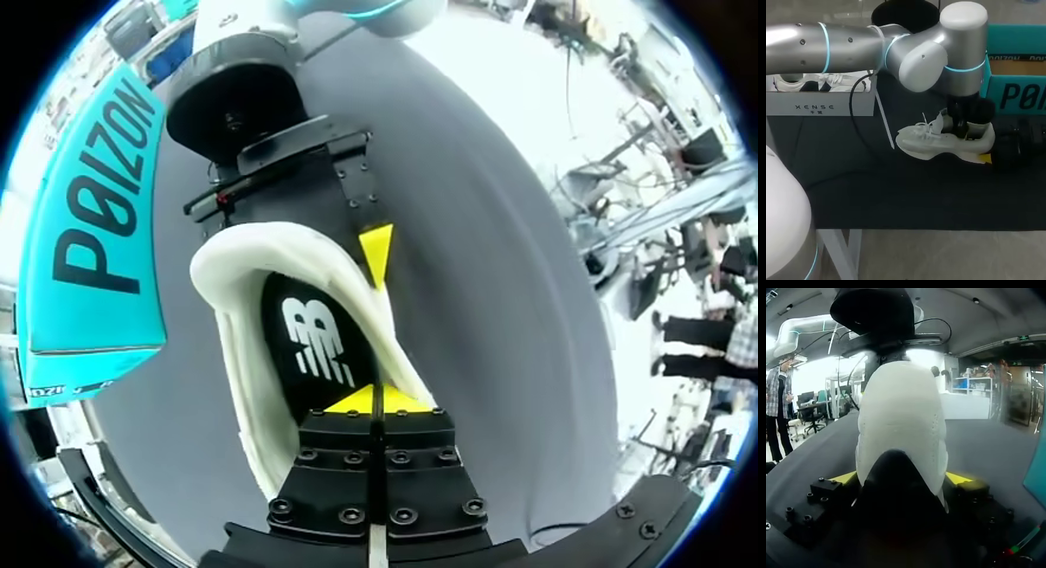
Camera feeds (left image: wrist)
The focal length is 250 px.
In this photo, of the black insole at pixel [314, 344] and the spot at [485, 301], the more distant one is the spot at [485, 301].
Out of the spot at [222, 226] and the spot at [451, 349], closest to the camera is the spot at [222, 226].
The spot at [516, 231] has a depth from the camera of 7.4 inches.
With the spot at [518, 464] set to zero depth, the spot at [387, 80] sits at 1.9 inches.
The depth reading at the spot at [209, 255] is 2.5 inches.
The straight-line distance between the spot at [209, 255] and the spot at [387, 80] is 11.0 inches.
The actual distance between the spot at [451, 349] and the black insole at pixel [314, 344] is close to 3.9 inches.
